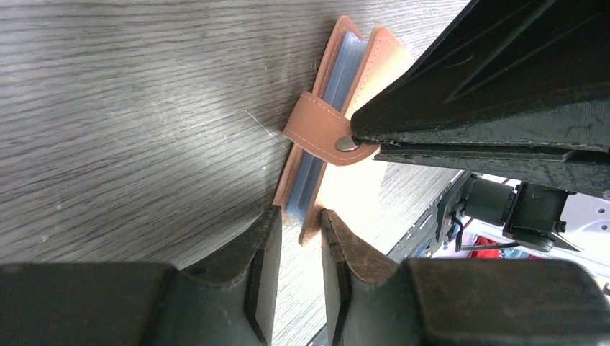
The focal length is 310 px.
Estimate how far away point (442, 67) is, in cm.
10.7
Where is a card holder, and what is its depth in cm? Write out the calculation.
Position in the image: (331, 178)
Edge pixels: (311, 241), (363, 38)
Apparent size = sqrt((363 - 311)**2 + (241 - 38)**2) = 210 px
Physical size ~ 10.1 cm
Depth = focal length * physical size / apparent size = 310 * 10.1 / 210 = 14.9 cm
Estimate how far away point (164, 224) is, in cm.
11.2
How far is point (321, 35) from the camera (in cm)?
14.8
